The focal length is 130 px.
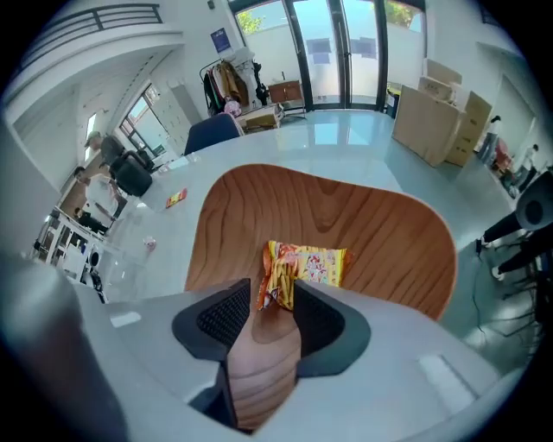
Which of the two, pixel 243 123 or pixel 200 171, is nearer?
pixel 200 171

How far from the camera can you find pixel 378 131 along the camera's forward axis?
1.479m

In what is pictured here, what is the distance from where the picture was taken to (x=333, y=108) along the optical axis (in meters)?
2.129

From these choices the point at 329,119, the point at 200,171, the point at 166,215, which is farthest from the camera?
the point at 329,119

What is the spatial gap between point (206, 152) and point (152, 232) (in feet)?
1.122

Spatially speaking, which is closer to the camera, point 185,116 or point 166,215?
point 166,215

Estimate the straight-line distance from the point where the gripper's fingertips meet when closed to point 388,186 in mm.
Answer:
238

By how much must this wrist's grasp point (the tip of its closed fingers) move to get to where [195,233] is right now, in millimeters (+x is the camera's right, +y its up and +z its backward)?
(-146, 21, -126)

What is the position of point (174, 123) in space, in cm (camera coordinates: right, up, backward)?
(-228.8, 216.5, -219.2)

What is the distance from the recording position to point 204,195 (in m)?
0.289

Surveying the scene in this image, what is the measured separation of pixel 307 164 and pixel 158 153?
650.0 cm

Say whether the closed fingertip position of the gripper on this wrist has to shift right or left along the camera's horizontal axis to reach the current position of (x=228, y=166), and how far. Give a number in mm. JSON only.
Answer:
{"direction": "left", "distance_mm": 117}

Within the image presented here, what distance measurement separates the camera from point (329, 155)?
0.832 ft

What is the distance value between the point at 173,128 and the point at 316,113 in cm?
327.7

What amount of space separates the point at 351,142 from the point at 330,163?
0.103 meters

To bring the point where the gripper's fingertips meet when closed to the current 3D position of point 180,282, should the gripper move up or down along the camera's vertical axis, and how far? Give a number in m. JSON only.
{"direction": "down", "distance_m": 0.060}

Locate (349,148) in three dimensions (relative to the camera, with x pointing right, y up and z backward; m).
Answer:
(0.170, 0.156, -0.253)

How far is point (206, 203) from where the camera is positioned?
271mm

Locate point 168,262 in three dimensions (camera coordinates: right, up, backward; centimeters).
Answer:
(-21.0, -9.0, -21.0)

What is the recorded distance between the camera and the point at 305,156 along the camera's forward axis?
27.0 cm

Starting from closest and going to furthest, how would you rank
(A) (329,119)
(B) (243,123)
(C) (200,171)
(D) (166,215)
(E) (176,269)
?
(E) (176,269) → (D) (166,215) → (C) (200,171) → (B) (243,123) → (A) (329,119)

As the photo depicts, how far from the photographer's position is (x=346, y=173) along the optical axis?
217mm

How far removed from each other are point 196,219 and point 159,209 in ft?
0.664

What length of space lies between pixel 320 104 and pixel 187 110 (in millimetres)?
2829

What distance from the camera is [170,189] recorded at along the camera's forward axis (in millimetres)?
368

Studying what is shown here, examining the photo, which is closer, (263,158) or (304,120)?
(263,158)

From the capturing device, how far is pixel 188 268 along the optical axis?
194 mm
